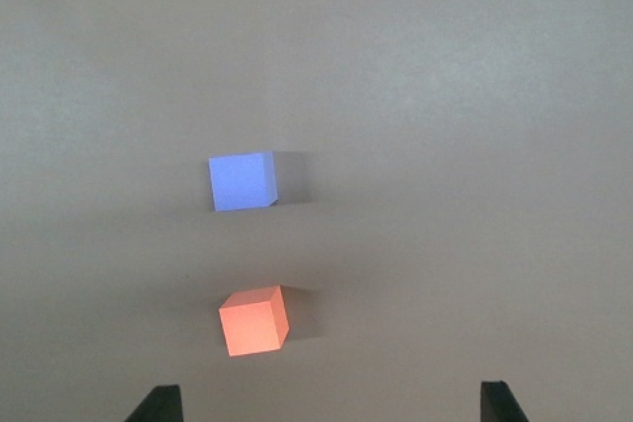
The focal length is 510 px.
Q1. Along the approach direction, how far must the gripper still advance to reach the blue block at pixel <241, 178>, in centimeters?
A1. 40.7

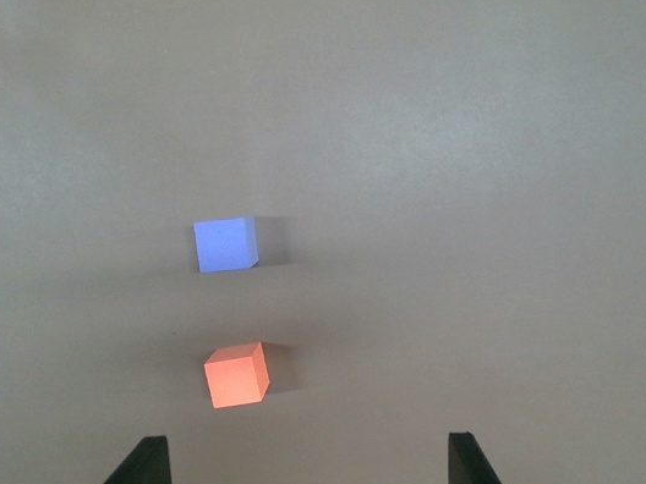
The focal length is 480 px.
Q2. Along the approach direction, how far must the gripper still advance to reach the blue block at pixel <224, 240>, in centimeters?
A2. 40.7

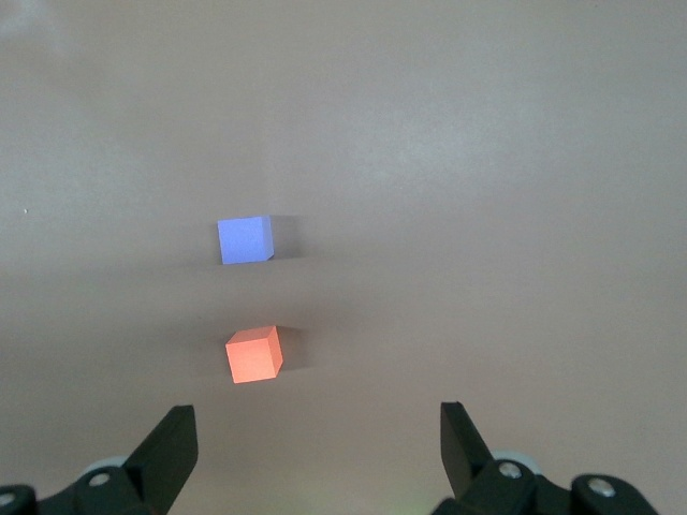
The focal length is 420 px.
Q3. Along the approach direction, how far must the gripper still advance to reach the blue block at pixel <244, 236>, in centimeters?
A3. 40.7

